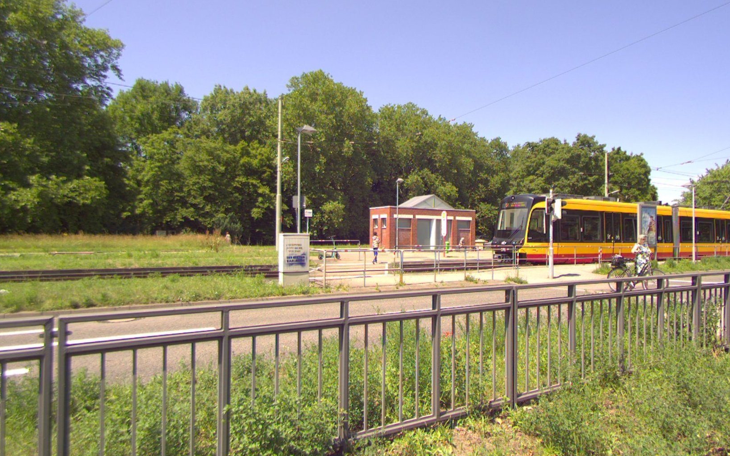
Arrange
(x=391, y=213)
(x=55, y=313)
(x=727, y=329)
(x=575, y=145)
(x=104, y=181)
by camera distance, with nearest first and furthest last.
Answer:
(x=727, y=329) < (x=55, y=313) < (x=391, y=213) < (x=104, y=181) < (x=575, y=145)

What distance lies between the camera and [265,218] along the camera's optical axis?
5425 centimetres

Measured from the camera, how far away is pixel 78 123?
1625 inches

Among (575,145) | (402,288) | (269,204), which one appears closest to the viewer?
(402,288)

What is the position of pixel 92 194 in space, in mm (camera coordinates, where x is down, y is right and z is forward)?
(-2718, -22870, 37841)

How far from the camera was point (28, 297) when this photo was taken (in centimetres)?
877

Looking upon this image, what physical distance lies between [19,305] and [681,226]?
3721 centimetres

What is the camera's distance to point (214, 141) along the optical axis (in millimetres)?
50192

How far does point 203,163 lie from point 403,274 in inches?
1780

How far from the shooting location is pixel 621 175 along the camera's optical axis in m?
67.4

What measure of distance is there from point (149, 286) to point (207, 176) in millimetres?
41446

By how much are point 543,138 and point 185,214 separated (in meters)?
51.2

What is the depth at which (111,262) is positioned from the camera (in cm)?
1750

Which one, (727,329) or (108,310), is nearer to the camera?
(727,329)

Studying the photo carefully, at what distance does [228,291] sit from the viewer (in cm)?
1046

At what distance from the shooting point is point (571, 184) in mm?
64808

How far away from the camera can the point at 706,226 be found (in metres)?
28.4

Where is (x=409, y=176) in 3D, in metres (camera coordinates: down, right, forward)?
(-7.48, 6.76, 66.51)

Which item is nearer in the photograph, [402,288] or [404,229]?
[402,288]

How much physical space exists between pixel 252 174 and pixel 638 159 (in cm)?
6189

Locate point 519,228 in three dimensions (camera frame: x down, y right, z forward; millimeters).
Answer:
(20, 7237, 20429)

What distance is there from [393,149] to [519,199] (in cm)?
4845

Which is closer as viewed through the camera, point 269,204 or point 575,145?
point 269,204
